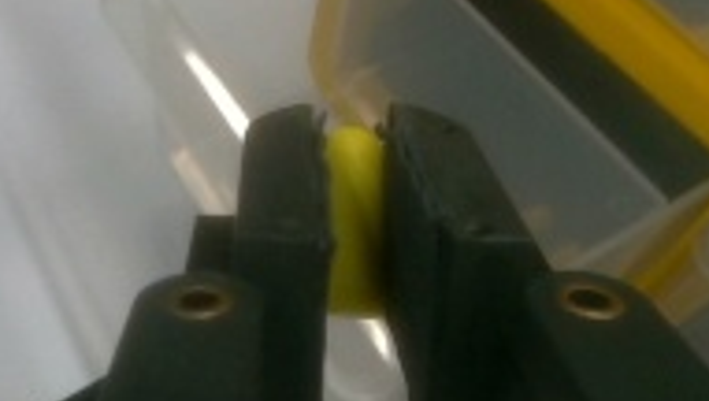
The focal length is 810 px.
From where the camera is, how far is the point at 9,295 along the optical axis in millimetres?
243

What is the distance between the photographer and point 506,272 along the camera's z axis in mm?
77

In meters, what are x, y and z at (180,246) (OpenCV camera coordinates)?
(-0.058, 0.015, 0.263)

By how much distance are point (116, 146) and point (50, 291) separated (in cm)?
5.9

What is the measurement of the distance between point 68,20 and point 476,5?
176 millimetres

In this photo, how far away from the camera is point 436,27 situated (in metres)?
0.213

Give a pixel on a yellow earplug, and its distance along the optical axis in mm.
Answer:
(354, 217), 95 mm

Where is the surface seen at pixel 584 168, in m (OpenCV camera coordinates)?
(0.052, -0.008, 0.190)

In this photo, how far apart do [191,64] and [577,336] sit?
0.398 ft

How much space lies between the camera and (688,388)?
63 mm

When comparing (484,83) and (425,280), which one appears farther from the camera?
(484,83)

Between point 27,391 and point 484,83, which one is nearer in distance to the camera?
point 484,83

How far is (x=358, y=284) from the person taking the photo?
0.092 m

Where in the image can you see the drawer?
(235, 53)

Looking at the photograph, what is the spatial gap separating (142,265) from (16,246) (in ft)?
0.135

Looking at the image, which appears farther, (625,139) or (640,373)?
(625,139)

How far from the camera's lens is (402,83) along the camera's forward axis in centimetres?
23.4

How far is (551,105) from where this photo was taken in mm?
191

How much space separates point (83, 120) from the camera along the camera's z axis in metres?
0.285
